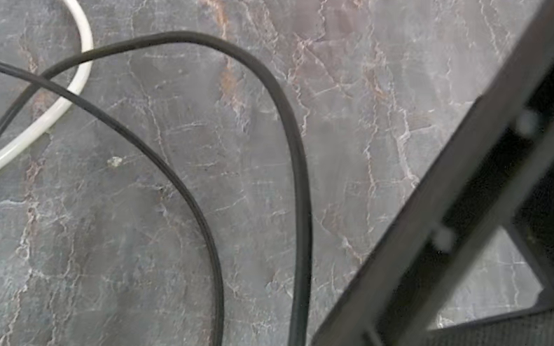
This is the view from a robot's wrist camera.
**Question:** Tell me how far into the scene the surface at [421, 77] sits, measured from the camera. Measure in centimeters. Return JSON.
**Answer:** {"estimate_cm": 30.1}

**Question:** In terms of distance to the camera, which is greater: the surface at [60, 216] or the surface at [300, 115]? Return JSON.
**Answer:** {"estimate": "surface at [300, 115]"}

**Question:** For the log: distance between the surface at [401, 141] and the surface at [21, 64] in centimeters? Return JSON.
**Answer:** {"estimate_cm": 21.4}

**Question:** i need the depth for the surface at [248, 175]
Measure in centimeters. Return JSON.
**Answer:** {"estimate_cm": 24.9}

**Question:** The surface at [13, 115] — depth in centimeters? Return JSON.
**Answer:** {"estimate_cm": 24.9}

